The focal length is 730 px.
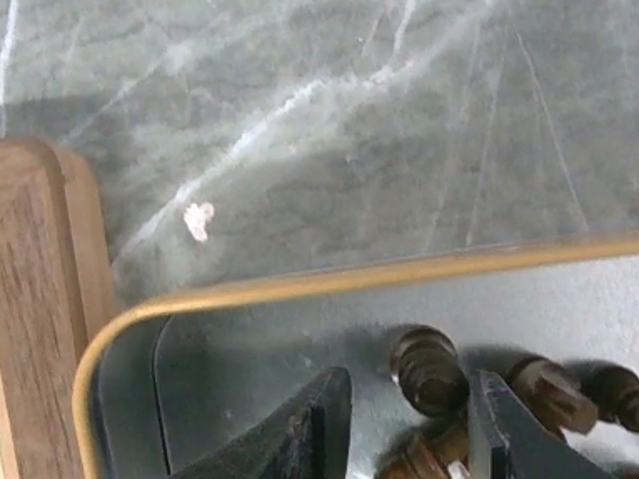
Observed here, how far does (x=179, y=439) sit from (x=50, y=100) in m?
0.092

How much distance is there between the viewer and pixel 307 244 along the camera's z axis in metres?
0.195

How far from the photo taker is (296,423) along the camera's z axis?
113mm

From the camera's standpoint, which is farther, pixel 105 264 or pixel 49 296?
pixel 105 264

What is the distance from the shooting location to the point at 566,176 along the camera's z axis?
19.1 cm

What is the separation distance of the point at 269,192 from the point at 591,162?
87 mm

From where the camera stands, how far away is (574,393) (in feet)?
0.498

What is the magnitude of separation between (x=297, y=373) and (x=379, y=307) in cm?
2.7

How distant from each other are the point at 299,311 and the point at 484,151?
0.065m

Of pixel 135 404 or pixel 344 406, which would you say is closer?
pixel 344 406

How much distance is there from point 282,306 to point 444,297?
0.042 m

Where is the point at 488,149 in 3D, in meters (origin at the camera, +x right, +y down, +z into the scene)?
(0.045, -0.024, 0.192)

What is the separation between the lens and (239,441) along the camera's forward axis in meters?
0.107

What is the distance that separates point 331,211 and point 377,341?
0.036 m

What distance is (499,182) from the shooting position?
192 millimetres

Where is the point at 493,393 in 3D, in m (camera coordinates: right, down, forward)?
(0.031, 0.027, 0.123)

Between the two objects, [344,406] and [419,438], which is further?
[419,438]

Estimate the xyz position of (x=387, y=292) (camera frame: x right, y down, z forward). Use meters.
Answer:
(0.018, 0.014, 0.190)

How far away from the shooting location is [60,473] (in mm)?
171

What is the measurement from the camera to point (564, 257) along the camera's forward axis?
0.138 metres

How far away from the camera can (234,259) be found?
19.5 cm
